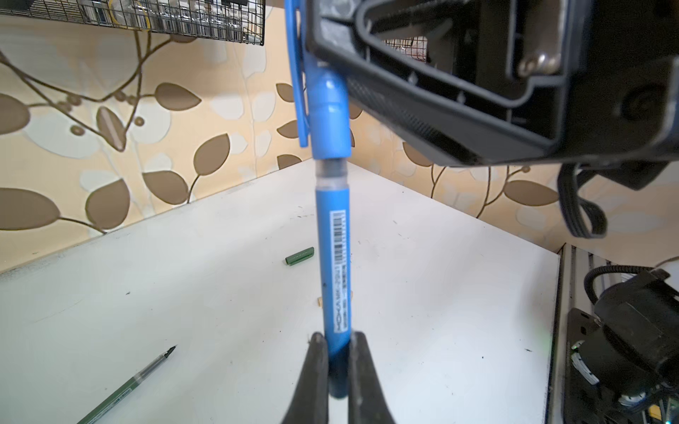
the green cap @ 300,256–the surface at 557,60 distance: 42 cm
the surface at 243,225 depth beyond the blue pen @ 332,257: 44 cm
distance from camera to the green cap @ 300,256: 44 cm
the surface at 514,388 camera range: 30 cm
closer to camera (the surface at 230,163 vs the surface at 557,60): the surface at 557,60
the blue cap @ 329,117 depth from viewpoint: 7 cm
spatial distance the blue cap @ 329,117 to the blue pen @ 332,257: 4 cm
